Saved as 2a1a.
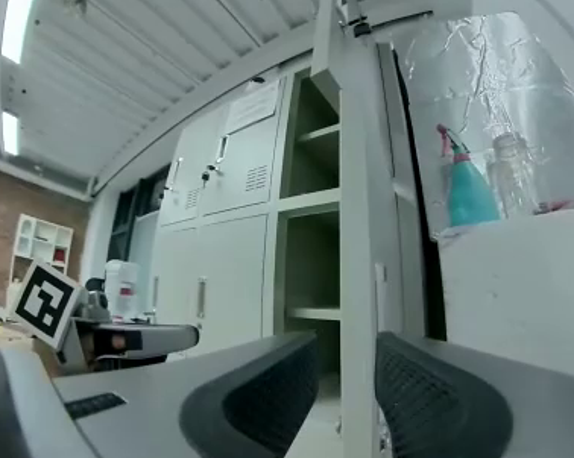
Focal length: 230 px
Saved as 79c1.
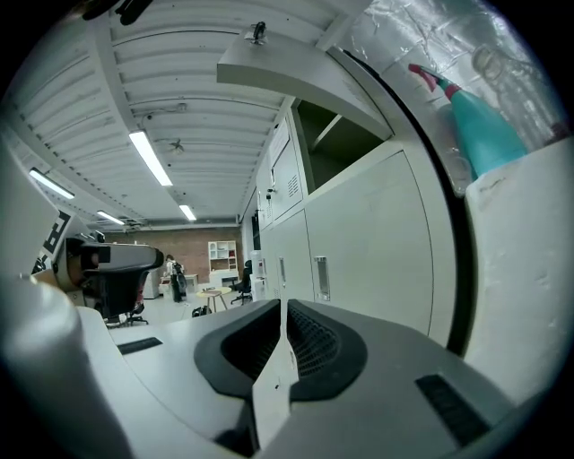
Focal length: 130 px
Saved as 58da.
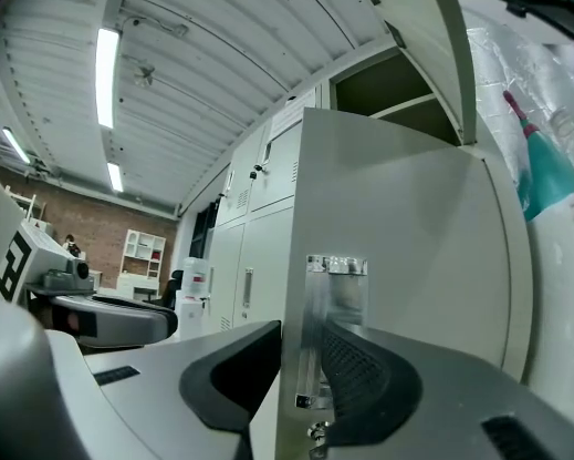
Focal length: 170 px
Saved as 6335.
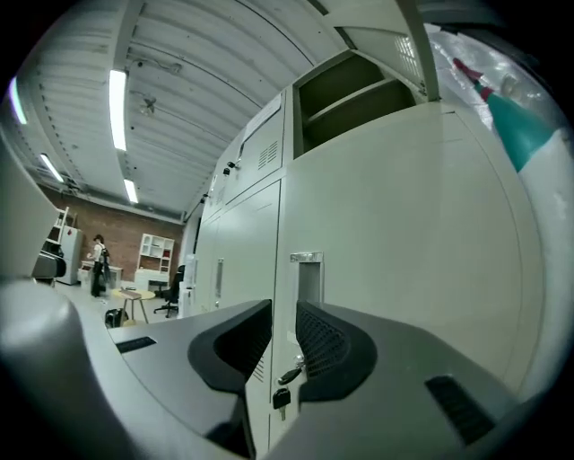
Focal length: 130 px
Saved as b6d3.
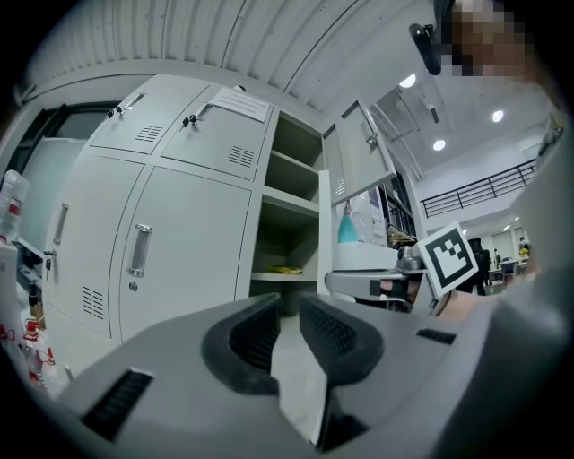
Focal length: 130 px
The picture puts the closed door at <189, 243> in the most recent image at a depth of 9.9 inches.
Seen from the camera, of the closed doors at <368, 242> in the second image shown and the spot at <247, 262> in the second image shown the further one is the spot at <247, 262> in the second image shown.
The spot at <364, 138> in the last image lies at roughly 14.5 inches from the camera.
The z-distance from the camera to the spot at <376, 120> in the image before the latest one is 5.2 inches.
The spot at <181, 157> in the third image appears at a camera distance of 98.1 inches.
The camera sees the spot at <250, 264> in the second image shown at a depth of 130.7 inches.
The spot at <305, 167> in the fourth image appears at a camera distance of 8.1 inches.
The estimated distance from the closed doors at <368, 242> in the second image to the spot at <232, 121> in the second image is 80.7 inches.
